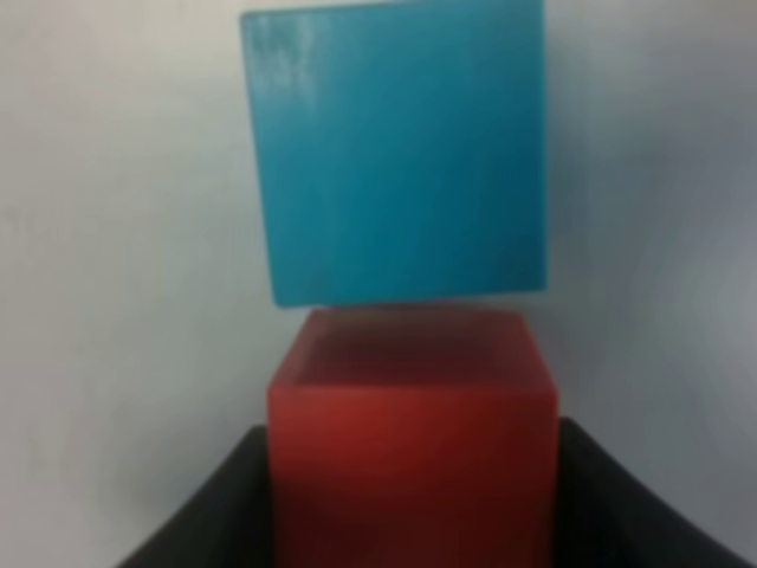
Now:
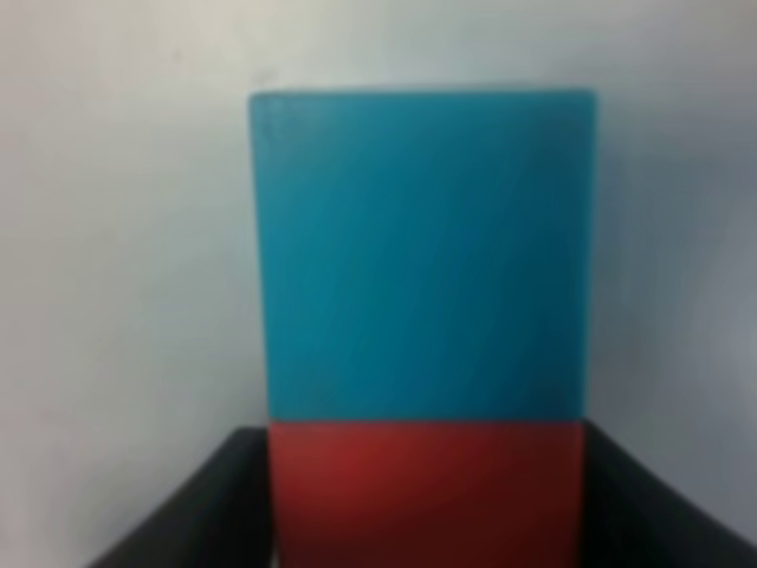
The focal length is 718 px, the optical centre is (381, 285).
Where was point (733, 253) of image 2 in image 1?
[700, 171]
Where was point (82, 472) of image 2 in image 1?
[109, 397]
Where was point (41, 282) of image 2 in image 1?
[64, 220]
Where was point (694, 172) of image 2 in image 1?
[661, 95]
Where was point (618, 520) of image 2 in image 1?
on the gripper
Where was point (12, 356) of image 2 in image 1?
[40, 291]
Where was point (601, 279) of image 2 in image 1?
[578, 200]
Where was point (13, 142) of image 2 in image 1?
[33, 90]
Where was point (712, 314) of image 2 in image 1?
[683, 229]
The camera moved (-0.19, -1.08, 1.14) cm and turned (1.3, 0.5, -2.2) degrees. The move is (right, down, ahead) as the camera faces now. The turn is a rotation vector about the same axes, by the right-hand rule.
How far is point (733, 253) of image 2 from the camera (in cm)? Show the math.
In image 1: (700, 171)
Lens distortion: small
With the camera's turn undone = (700, 171) rotated by (-1.3, -0.5, 2.2) degrees = (695, 200)
Disparity in y = 200 - 253 = -53 px
Pixels from centre = 200 - 285 = -85 px
Depth = (focal length * move down - pixels from centre * move ahead) / disparity = (718 * (-1.08) - (-85) * 1.14) / (-53) = (-775.44 - (-96.9)) / (-53) = -678.54 / (-53) = 12.8 cm
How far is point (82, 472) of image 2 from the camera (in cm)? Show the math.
In image 1: (109, 397)
Lens distortion: small
With the camera's turn undone = (109, 397) rotated by (-1.3, -0.5, 2.2) degrees = (96, 403)
Disparity in y = 403 - 472 = -69 px
Pixels from centre = 403 - 285 = 118 px
Depth = (focal length * move down - pixels from centre * move ahead) / disparity = (718 * (-1.08) - 118 * 1.14) / (-69) = (-775.44 - 134.52) / (-69) = -909.96 / (-69) = 13.2 cm
